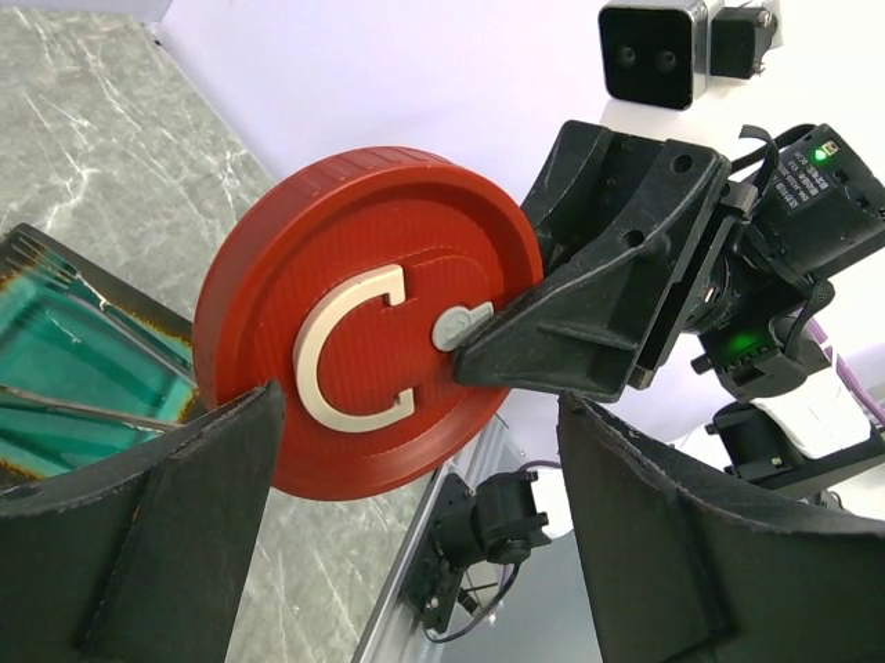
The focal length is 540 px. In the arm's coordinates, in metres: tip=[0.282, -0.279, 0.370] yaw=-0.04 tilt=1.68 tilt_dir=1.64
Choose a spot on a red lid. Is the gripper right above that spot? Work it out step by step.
Red lid: pixel (369, 224)
Where the gripper would land: (313, 468)
Error right in the image ≈ -0.035 m, ignoring height (the point only appears right of the landing spot because of the viewpoint)
Error up in the image ≈ 0.031 m
Image right, in the arm's axes = (cos(yaw), sin(yaw)) = (cos(-0.04), sin(-0.04)) = (0.999, -0.040)
Image up, in the arm's axes = (-sin(yaw), cos(yaw)) = (0.040, 0.999)
Move = error right × image right + error up × image up = -0.035 × (0.999, -0.040) + 0.031 × (0.040, 0.999) = (-0.034, 0.032) m
New position = tip + move = (0.282, -0.279) + (-0.034, 0.032) = (0.248, -0.247) m
Distance to move = √((-0.034)² + 0.032²) = 0.047 m
Lined up (within 0.02 m)? 0.047 ≥ 0.02, so no
